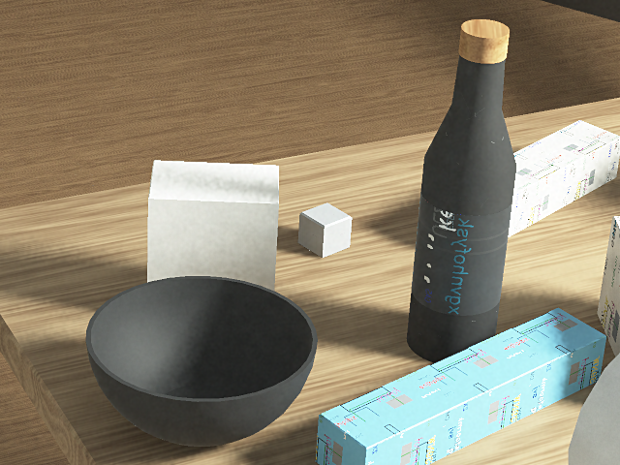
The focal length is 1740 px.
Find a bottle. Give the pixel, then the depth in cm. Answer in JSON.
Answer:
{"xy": [464, 205], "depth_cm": 110.6}

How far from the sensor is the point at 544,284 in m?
1.27

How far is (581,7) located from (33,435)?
2.06 m

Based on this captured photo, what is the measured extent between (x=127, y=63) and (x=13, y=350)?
2.59m

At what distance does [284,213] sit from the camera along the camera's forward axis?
1338 mm

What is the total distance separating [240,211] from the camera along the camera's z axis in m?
1.15

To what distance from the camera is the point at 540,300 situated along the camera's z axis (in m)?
1.25

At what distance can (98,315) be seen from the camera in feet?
3.56

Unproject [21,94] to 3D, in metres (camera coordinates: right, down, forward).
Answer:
(-0.589, -0.282, 3.557)

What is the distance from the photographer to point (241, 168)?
1.19 metres

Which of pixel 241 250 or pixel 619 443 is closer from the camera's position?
pixel 619 443

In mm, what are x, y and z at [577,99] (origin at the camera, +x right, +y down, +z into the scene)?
(567, -282, 3686)

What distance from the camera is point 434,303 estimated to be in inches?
45.17

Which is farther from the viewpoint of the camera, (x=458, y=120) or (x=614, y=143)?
(x=614, y=143)

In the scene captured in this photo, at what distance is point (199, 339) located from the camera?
1.14 metres

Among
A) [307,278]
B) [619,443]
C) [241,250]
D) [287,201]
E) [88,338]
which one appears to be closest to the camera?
[619,443]

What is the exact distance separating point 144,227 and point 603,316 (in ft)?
1.14

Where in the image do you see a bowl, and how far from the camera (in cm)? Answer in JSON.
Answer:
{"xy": [201, 356], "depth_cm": 113.5}

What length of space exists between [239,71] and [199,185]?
257.1 centimetres
